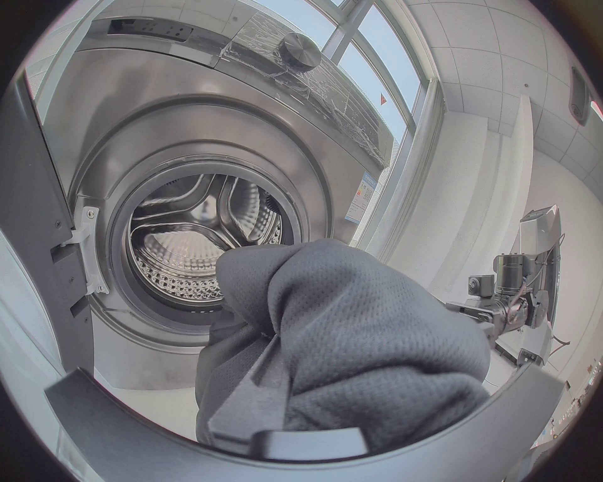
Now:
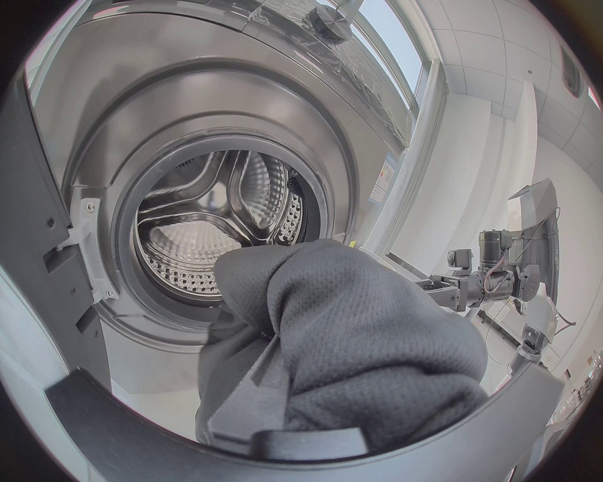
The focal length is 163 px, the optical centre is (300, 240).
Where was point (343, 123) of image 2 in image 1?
[313, 148]
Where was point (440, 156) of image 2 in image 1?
[436, 172]
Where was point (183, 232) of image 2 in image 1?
[177, 241]
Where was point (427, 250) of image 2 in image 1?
[423, 266]
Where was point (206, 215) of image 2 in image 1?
[197, 226]
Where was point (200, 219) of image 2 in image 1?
[192, 229]
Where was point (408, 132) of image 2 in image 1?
[387, 151]
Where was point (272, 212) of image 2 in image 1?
[262, 226]
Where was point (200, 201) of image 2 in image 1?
[192, 213]
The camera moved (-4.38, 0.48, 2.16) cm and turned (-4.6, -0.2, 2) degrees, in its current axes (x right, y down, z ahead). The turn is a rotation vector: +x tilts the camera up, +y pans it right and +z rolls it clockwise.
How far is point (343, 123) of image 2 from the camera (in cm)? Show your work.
Match in image 1: (313, 148)
Lens distortion: too large to triangulate
Estimated depth ≈ 19.5 cm
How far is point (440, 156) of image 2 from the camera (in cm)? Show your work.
Match in image 1: (436, 172)
Lens distortion: too large to triangulate
Estimated depth ≈ 156.4 cm
